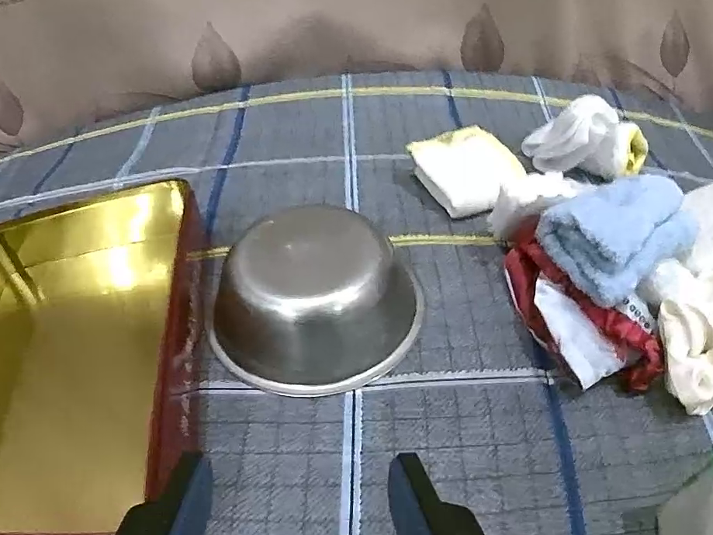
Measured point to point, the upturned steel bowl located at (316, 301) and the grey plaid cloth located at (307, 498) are 9.3 centimetres apart.
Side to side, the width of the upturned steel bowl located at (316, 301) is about 11.5 centimetres.
